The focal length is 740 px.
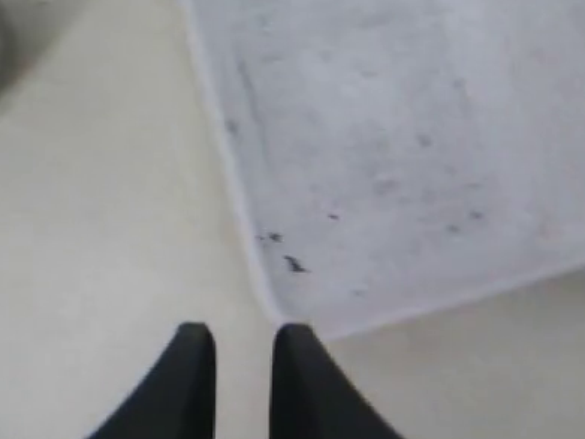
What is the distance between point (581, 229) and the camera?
0.33 m

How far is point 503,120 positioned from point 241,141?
11.6 cm

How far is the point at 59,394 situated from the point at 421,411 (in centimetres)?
14.7

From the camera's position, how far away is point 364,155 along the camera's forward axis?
32.7cm

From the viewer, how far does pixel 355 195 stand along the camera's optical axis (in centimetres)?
32.3

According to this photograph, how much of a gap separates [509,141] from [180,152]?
5.63 inches

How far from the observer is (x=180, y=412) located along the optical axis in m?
0.09

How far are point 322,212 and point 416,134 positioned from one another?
5.5 centimetres

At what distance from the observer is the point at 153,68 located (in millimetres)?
327

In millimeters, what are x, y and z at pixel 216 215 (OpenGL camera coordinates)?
(-33, 2, -316)

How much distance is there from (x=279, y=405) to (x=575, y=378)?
24.5 centimetres

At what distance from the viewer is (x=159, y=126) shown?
1.056 ft

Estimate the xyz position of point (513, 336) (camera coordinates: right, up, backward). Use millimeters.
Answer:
(91, -48, -319)

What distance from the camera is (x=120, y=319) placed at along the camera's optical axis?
304 mm

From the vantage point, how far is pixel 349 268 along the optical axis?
0.32 meters

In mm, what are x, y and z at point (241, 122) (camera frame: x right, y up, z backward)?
(-23, 43, -325)

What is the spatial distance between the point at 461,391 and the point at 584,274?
0.241 ft

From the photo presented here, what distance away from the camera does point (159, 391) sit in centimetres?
9.1
